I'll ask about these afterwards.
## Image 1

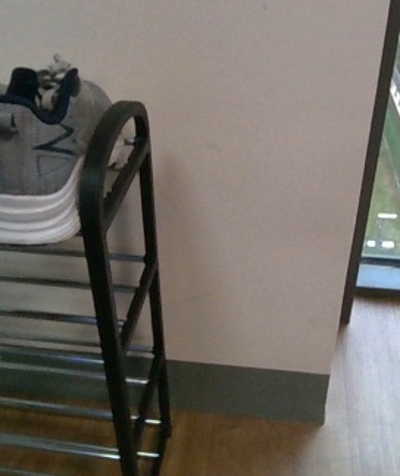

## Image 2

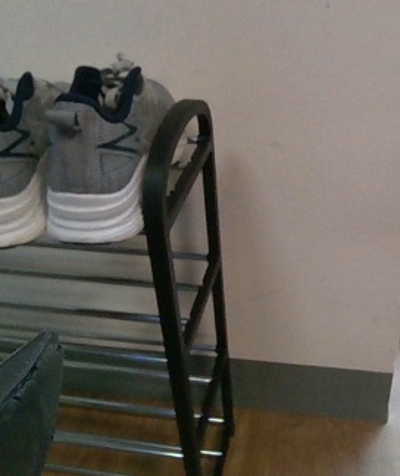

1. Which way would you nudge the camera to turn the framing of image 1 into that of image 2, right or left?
left
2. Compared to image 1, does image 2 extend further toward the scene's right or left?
left
